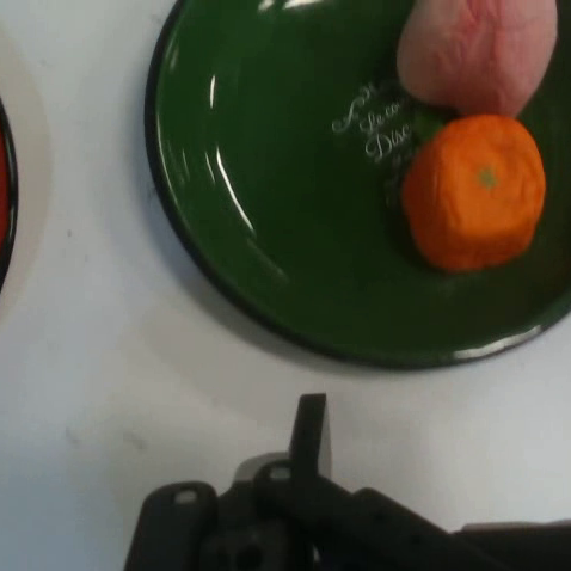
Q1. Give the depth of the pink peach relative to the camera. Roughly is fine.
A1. Roughly 12 in.

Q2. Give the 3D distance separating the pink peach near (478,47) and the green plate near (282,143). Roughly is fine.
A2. Straight line: 4 in.

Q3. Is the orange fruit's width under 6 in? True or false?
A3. True

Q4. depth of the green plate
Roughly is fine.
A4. Its depth is about 13 in.

